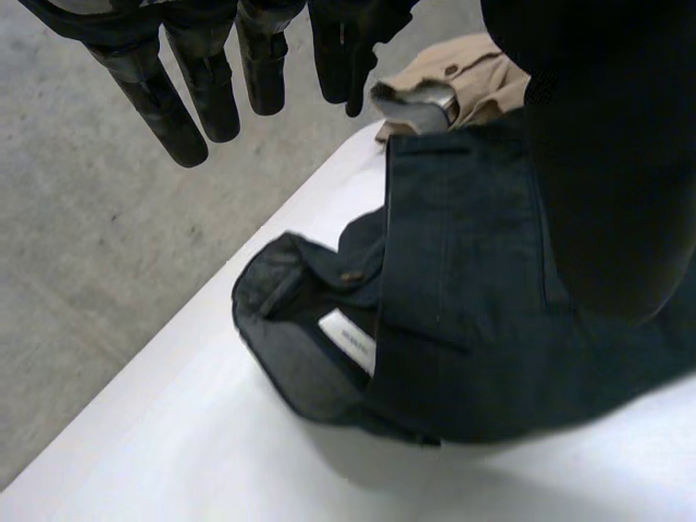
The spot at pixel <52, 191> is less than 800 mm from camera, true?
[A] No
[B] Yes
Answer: B
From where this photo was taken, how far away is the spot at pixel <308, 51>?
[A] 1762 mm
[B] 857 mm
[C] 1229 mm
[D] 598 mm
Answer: B
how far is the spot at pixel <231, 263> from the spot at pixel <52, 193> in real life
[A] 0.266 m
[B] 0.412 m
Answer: A
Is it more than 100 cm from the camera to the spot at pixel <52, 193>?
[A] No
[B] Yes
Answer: A
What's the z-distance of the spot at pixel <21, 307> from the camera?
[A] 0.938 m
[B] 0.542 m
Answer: B
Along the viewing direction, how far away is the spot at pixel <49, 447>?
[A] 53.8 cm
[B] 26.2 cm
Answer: A
